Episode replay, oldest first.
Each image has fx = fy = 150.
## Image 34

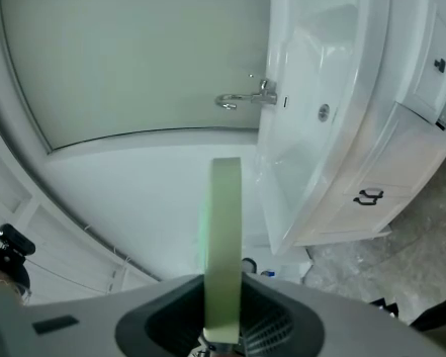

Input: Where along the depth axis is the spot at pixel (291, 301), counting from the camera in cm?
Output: 5.9 cm
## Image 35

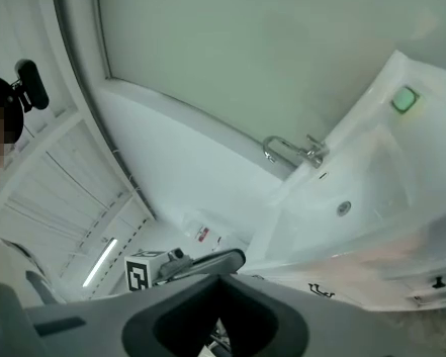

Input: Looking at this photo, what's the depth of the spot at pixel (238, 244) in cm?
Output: 192.8 cm
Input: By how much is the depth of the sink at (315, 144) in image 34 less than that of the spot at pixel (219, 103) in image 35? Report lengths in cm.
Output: 31.3 cm
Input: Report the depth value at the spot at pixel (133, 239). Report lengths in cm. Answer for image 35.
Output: 392.4 cm
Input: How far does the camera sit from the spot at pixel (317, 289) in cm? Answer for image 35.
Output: 45.3 cm
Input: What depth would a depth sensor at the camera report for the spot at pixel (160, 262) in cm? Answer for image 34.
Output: 232.3 cm
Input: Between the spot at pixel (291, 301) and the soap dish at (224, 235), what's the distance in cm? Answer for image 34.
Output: 5.5 cm
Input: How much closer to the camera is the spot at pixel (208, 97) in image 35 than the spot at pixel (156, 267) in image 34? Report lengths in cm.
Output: 171.0 cm
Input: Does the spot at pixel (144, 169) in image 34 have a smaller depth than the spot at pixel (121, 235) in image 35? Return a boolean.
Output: true
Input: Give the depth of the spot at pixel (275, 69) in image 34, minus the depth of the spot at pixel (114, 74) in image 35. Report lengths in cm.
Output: -50.8 cm
